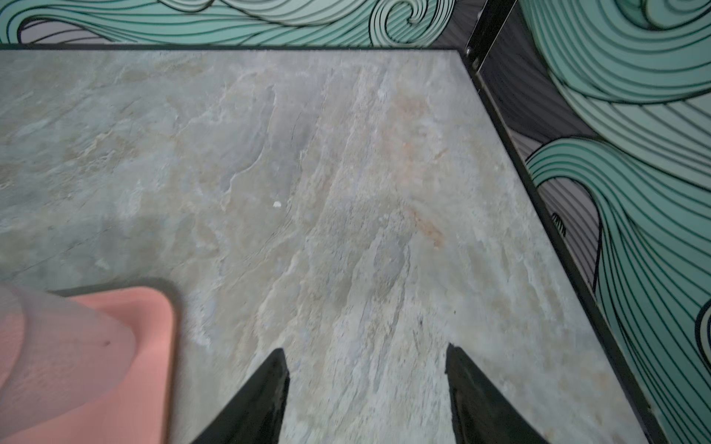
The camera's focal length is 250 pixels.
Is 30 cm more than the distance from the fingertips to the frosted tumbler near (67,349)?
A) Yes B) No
A
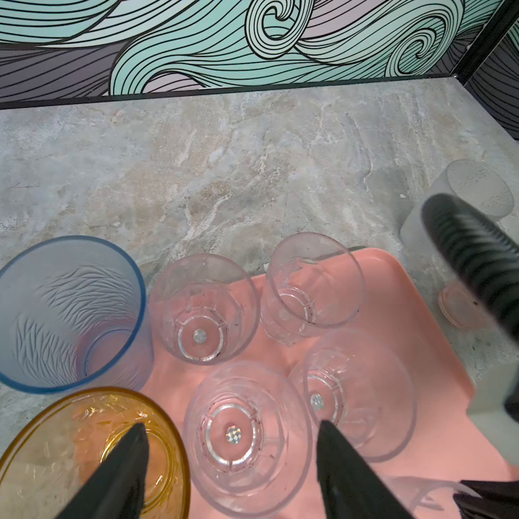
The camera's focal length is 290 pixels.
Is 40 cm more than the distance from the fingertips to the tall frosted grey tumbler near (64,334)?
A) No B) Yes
B
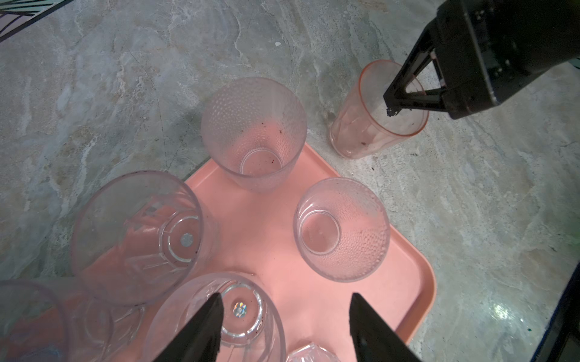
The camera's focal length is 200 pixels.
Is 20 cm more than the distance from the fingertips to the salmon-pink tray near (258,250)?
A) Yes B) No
A
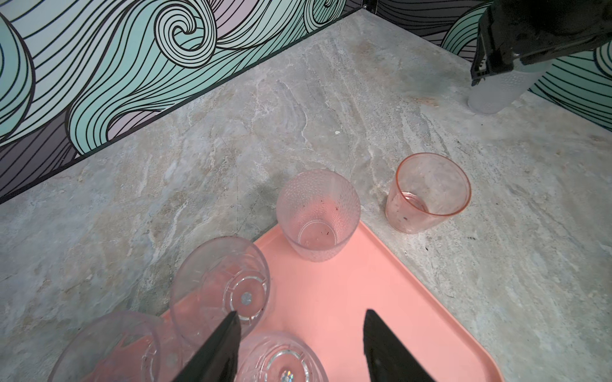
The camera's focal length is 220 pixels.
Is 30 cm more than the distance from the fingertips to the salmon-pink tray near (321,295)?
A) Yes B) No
A
